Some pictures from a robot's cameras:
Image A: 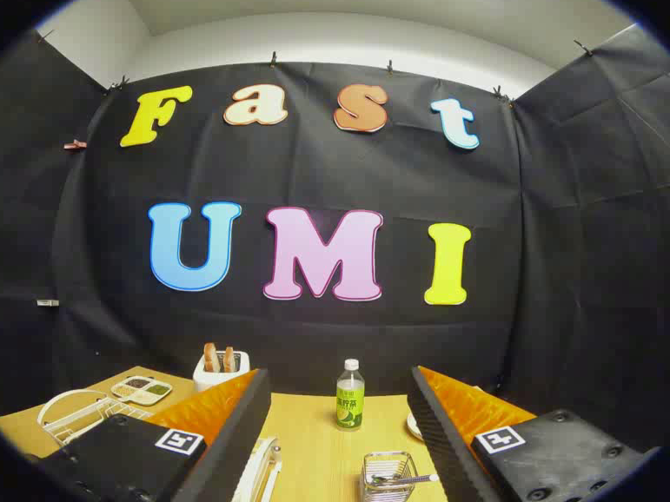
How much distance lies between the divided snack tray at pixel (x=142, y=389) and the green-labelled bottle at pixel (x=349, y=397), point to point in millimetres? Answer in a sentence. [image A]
The direct distance between the divided snack tray at pixel (x=142, y=389) and the green-labelled bottle at pixel (x=349, y=397) works out to 581 mm.
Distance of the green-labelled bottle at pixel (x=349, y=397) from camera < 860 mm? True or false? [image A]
True.
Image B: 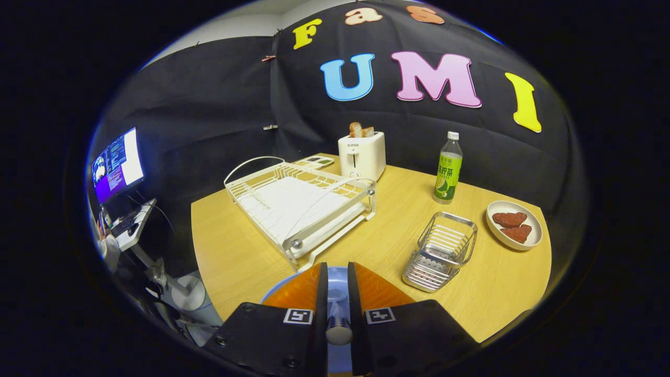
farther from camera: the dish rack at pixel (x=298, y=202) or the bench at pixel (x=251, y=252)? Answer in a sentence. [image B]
In terms of distance to the camera, between the dish rack at pixel (x=298, y=202) and the bench at pixel (x=251, y=252) the larger belongs to the dish rack.
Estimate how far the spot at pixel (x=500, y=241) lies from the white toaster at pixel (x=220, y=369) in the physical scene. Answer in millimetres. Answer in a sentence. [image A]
The distance separating the white toaster at pixel (x=220, y=369) and the spot at pixel (x=500, y=241) is roughly 982 mm.
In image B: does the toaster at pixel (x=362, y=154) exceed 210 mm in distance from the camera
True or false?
True.
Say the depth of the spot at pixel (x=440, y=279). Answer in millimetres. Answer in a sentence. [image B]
The spot at pixel (x=440, y=279) is at a depth of 186 mm.
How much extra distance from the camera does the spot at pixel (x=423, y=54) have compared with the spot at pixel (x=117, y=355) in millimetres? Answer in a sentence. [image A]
The spot at pixel (x=423, y=54) is more remote from the camera than the spot at pixel (x=117, y=355) by 231 mm.
